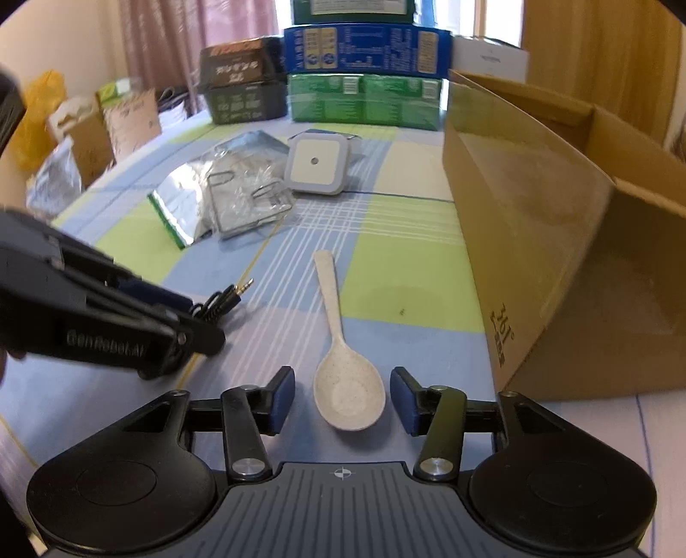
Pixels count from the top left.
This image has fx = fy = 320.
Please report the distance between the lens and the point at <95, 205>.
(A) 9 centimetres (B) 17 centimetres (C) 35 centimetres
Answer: (C) 35 centimetres
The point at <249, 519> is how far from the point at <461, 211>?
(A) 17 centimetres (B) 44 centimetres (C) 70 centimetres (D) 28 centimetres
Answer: (D) 28 centimetres
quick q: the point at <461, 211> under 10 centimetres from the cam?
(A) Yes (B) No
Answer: (B) No
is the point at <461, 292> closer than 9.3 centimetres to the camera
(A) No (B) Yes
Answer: (A) No
